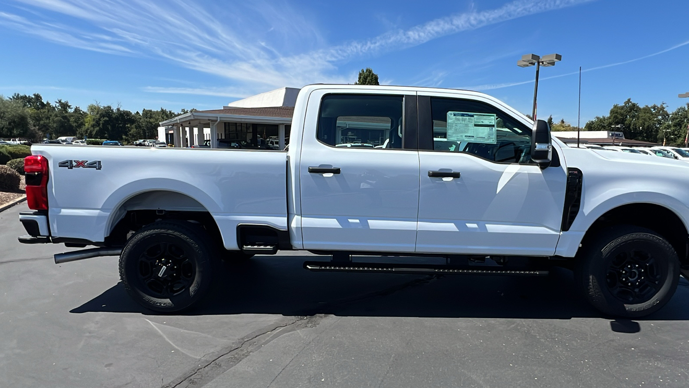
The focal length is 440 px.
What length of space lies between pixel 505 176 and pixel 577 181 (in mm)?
663

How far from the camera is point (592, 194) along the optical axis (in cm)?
392

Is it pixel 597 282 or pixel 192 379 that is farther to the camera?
pixel 597 282

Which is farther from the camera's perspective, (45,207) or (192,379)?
(45,207)

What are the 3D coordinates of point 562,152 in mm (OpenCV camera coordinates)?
(2021, -382, 4022)

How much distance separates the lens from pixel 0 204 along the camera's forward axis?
1117cm

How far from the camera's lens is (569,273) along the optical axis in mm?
5835

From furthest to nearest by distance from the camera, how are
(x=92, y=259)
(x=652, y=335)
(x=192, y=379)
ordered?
(x=92, y=259)
(x=652, y=335)
(x=192, y=379)

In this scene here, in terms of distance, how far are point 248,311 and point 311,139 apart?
184 cm

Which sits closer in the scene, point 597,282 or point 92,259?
point 597,282

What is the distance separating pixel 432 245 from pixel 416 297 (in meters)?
1.01

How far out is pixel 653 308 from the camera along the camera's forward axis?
13.2ft

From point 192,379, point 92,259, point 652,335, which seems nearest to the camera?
point 192,379

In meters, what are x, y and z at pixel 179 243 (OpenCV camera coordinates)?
(-1.55, 0.46, 4.24)

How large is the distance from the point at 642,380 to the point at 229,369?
9.92 ft

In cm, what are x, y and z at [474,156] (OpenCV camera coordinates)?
(118, -34, 400)

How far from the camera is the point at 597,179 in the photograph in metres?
3.92

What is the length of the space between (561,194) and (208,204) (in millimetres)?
3223

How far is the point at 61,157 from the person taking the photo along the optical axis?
4.21 meters

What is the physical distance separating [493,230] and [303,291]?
7.43ft

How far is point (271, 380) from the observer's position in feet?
10.4

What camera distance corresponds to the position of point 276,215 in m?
4.15

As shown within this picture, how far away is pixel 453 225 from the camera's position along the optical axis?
13.2 ft
